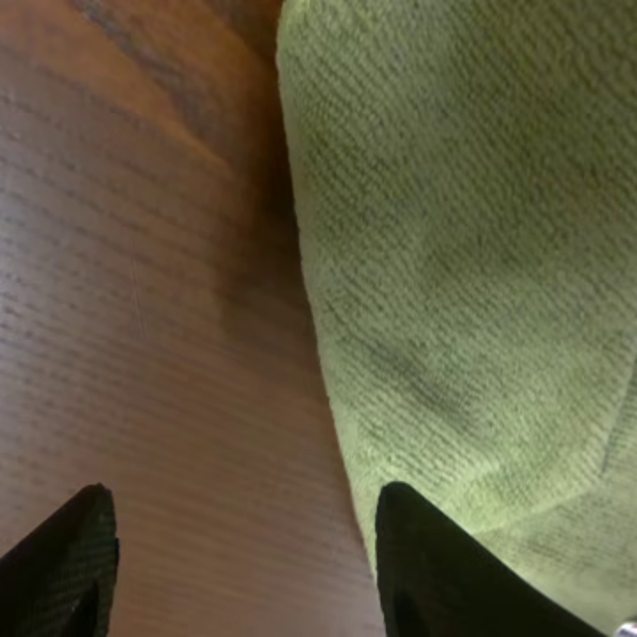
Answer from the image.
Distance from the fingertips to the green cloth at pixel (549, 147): 9.9 cm.
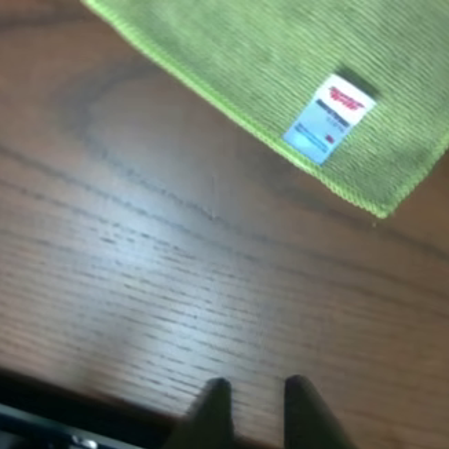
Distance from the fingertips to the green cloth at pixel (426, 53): 16.0 cm.
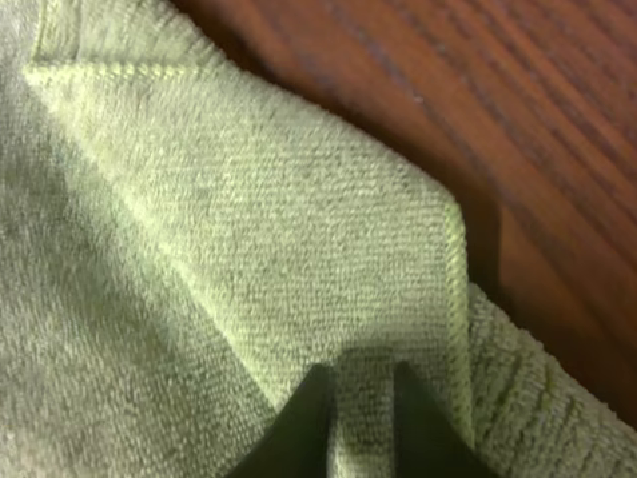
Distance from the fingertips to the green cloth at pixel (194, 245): 4.9 cm.
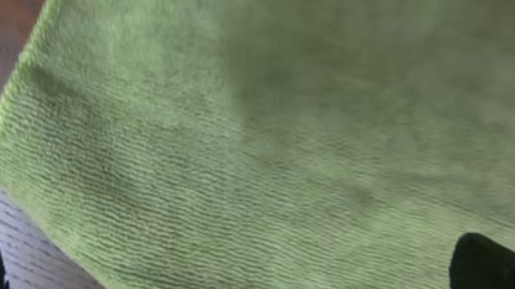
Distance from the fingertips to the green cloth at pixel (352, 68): 13.2 cm.
